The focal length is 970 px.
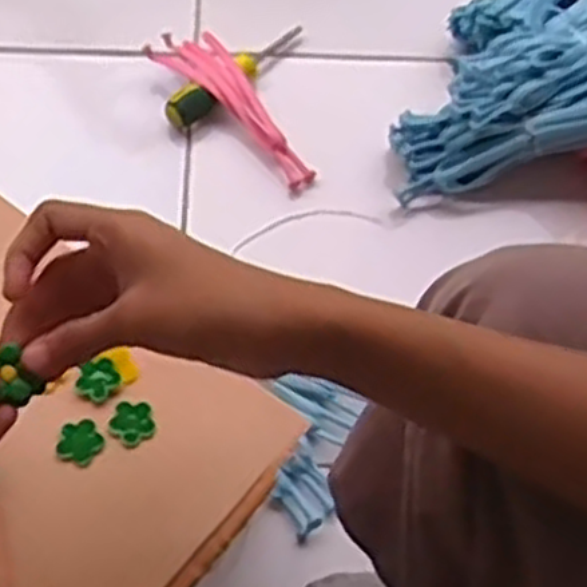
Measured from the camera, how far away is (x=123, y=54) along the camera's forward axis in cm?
89.1

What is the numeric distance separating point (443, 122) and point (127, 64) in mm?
284

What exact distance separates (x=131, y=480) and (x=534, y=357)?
8.59 inches

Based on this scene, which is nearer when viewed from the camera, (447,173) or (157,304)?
(157,304)

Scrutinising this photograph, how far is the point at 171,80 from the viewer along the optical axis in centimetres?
88.1

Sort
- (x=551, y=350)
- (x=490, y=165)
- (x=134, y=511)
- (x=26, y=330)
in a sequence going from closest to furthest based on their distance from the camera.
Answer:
(x=551, y=350), (x=26, y=330), (x=134, y=511), (x=490, y=165)

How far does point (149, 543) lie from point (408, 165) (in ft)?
1.535

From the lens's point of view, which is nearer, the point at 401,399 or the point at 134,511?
the point at 401,399

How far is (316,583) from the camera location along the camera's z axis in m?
0.681

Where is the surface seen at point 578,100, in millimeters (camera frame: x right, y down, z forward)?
(229, -154, 794)

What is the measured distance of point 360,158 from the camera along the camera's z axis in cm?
86.4

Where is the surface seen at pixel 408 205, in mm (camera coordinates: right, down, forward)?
(98, -75, 838)

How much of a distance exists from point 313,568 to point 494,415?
1.207ft

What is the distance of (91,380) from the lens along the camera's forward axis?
0.499 m

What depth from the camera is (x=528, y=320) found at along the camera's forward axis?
1.342 ft

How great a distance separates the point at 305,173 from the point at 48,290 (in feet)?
1.483

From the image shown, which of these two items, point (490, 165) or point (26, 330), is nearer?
point (26, 330)

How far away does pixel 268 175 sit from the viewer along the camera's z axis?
84.3cm

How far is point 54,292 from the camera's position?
417 millimetres

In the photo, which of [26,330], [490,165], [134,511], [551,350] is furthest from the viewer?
[490,165]

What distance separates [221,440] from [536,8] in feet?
1.810

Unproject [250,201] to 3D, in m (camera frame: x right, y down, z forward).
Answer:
(-0.036, -0.078, 0.840)

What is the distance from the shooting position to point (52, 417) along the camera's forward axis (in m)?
0.491
